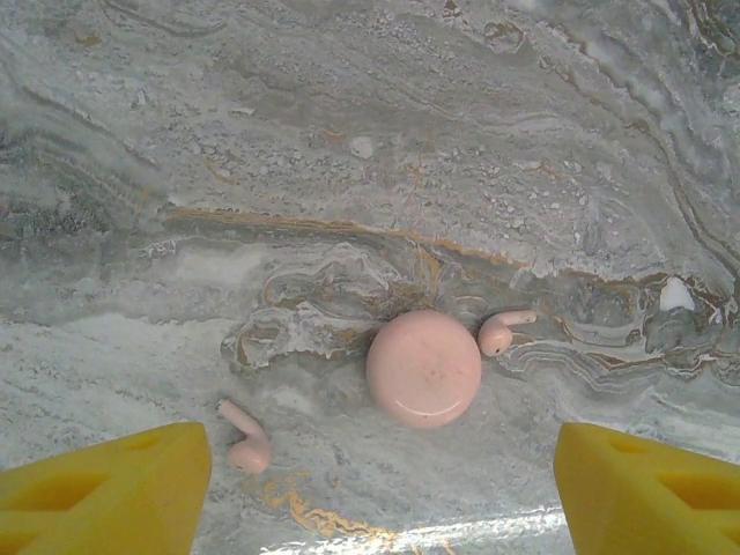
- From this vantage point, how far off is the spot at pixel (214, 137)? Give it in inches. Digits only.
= 7.6
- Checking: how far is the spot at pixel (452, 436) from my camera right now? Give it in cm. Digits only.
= 20.7
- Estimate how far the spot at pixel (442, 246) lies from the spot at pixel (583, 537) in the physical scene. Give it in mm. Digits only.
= 143
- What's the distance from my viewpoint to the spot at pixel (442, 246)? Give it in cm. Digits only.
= 21.1
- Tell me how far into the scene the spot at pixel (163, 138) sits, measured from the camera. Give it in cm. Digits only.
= 18.9
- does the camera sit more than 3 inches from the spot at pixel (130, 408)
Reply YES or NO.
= YES
